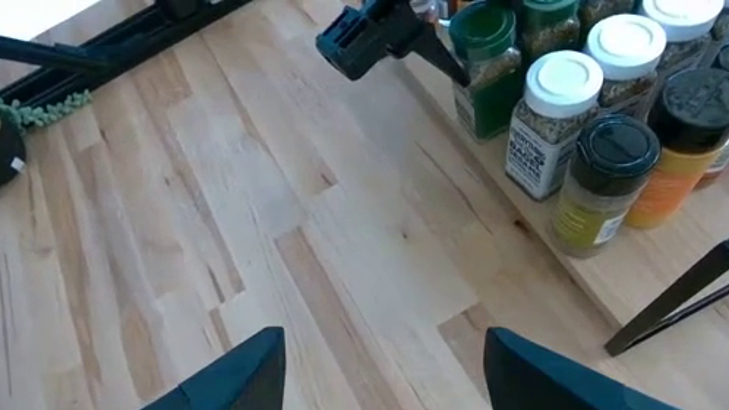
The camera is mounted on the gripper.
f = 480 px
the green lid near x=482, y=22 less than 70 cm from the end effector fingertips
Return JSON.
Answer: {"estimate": true}
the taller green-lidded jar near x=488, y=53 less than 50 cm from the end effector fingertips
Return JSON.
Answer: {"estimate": true}
